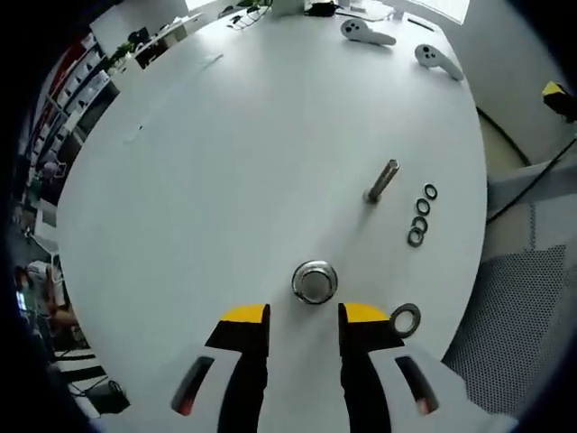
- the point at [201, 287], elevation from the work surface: 0 millimeters
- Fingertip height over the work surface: 37 millimeters
